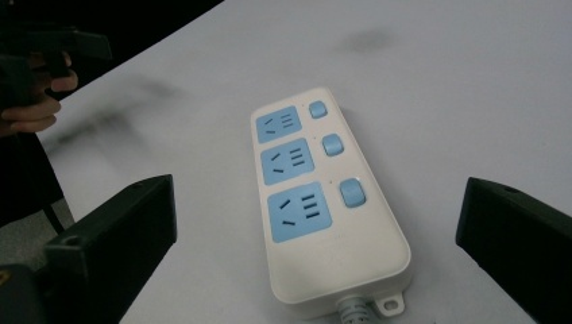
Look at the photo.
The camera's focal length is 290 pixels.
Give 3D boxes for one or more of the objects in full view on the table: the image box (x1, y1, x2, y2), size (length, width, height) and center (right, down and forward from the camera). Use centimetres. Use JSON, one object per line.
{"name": "white power strip", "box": [251, 88, 411, 319], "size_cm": [16.4, 7.0, 3.1], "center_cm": [1.9, 1.6, 19.7]}

